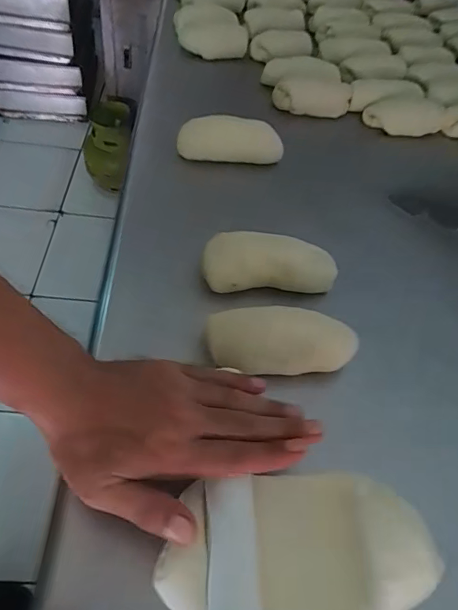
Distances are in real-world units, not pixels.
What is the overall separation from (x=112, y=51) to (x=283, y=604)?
1.801 m

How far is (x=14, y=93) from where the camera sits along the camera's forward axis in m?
2.032

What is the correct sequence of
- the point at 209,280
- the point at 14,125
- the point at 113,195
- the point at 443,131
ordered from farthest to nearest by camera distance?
the point at 14,125
the point at 113,195
the point at 443,131
the point at 209,280

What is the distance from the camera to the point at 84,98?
2.041 m

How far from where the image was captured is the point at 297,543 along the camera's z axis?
1.018ft

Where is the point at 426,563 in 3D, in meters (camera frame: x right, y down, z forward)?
(0.123, 0.161, 0.283)

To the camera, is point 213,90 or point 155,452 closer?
point 155,452

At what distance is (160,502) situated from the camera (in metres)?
0.271

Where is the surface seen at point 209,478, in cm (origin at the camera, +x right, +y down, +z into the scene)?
(-1.2, 11.2, 29.3)

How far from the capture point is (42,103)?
207.5cm

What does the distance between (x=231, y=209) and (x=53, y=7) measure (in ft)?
5.446

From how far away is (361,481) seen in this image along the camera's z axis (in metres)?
0.327

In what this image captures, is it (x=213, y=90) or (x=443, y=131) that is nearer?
(x=443, y=131)

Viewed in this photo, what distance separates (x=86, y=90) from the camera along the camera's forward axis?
2.026 metres

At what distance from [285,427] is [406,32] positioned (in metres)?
0.885

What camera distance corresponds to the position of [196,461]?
0.947 feet

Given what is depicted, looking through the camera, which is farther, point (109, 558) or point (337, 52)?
point (109, 558)

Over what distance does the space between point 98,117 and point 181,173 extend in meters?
1.493

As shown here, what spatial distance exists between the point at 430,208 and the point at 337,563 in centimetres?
43.5

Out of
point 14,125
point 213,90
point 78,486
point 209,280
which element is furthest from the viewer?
point 14,125

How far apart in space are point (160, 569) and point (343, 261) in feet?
1.129

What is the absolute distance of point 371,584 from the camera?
0.285 meters

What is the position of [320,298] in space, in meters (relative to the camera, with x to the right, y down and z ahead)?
(0.092, -0.006, 0.460)
